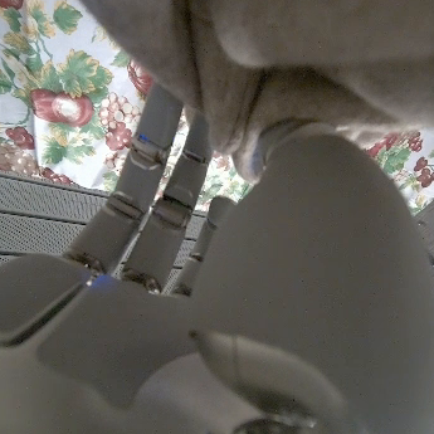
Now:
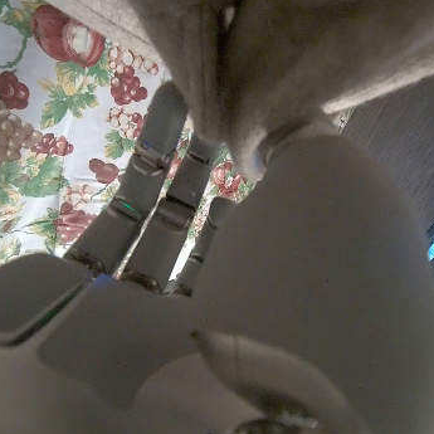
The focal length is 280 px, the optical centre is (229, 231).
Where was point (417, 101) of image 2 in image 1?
out of view
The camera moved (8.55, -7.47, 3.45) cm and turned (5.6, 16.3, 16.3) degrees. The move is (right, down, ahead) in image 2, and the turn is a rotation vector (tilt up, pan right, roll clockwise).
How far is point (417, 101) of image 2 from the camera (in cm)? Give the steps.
Match in image 1: out of view, so can't triangulate
Depth ≈ 174.3 cm
